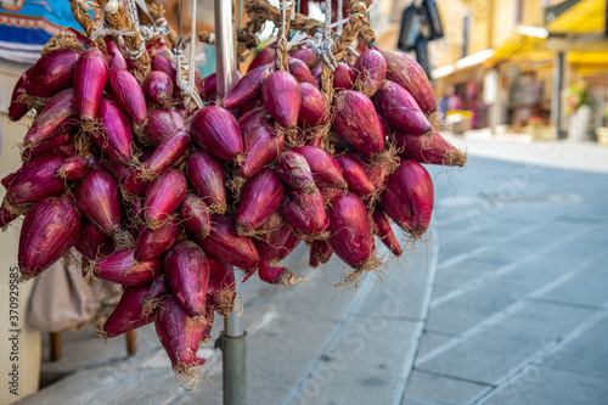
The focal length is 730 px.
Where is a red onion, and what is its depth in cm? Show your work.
Position in the image: (48, 234)
Edge pixels: (23, 274), (69, 197)
Size in the image = √((69 − 23)² + (274 − 197)²) = 90 px
True size ≈ 9.0 cm
Distance = focal length × true size / size in the image = 730 × 9.0 / 90 = 73.0 cm
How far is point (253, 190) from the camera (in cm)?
74.5
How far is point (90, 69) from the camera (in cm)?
75.3
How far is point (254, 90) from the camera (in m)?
0.804
